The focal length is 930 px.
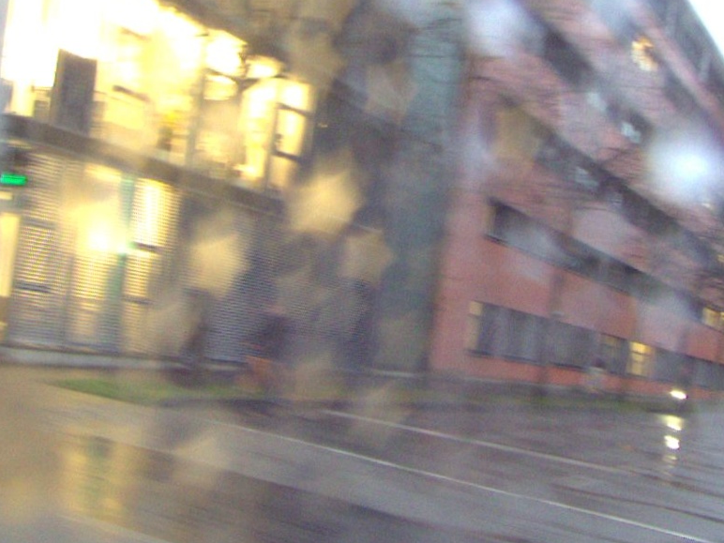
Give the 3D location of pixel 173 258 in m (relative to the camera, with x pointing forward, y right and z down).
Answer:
(20.10, -4.10, -0.26)

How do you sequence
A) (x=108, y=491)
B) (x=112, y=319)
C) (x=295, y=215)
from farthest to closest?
1. (x=295, y=215)
2. (x=112, y=319)
3. (x=108, y=491)

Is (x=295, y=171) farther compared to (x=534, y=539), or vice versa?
(x=295, y=171)

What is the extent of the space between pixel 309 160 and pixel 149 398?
1168cm

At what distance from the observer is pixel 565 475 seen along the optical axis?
12.0 m

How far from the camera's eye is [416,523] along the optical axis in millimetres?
7695

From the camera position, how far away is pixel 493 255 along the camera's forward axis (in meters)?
33.7

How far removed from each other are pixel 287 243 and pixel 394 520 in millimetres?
16030

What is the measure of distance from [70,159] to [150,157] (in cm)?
202

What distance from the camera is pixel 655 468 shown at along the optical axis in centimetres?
1455

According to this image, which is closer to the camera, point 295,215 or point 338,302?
point 295,215

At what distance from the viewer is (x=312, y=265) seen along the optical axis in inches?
965

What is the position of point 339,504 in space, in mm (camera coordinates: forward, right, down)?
(7965, -203, 1959)

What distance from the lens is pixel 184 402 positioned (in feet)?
44.7

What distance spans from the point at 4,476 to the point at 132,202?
12337mm

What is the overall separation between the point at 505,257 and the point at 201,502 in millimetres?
28006

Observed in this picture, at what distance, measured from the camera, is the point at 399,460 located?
11.1 meters

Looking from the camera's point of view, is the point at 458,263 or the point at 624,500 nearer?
the point at 624,500

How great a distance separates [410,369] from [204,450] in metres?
19.6

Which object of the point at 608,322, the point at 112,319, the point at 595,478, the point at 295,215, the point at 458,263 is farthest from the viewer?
the point at 608,322

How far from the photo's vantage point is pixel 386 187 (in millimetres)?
27095

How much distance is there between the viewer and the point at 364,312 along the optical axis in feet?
87.7

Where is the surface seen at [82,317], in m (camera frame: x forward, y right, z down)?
(17.85, -5.47, 0.87)
